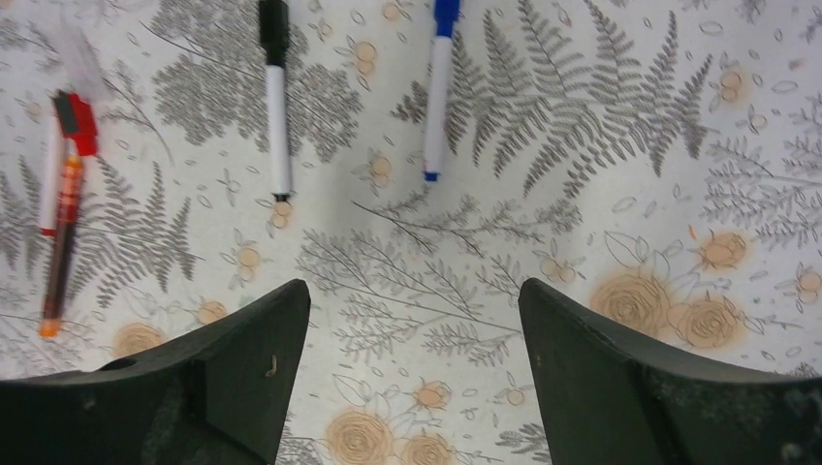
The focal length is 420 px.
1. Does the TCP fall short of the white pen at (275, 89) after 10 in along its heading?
Nope
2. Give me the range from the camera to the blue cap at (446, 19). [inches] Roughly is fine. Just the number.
8
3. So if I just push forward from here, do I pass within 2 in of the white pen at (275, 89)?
Nope
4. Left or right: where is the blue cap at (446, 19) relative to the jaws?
right
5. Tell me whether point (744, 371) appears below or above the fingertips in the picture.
Below
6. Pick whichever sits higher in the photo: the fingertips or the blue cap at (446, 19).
The blue cap at (446, 19)
